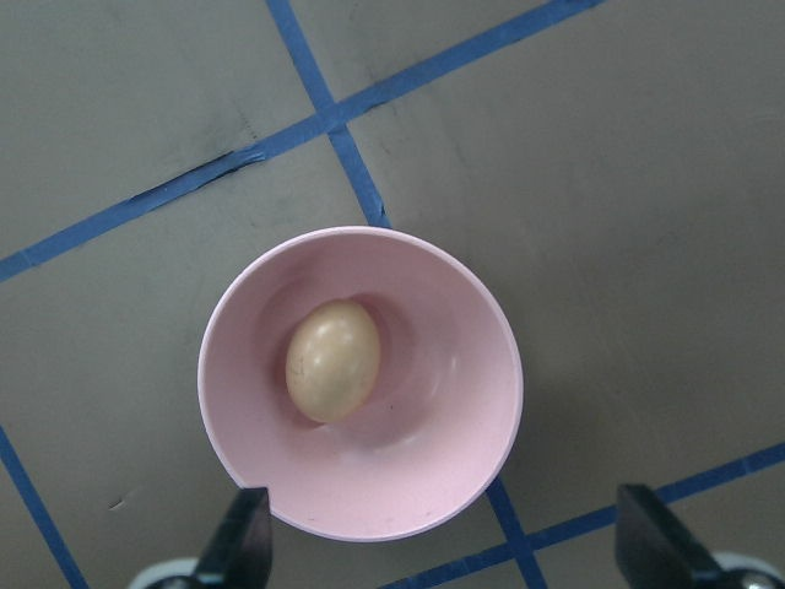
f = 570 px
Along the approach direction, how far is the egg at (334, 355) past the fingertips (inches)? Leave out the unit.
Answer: 4
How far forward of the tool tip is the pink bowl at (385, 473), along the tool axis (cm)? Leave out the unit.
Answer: 11
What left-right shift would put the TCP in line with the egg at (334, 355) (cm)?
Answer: 4 left
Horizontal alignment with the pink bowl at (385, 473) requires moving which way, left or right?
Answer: left
